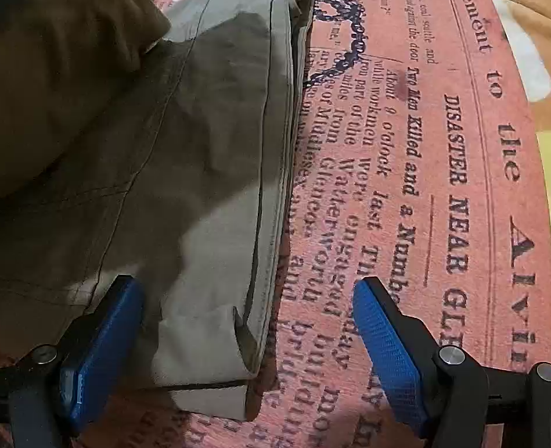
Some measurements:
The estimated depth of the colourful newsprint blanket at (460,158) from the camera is 6.1 in.
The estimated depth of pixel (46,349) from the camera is 2.8 in.
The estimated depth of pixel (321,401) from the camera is 4.0 in.
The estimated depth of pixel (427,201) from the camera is 5.7 in.
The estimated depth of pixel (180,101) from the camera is 6.7 in.
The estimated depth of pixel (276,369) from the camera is 4.4 in.
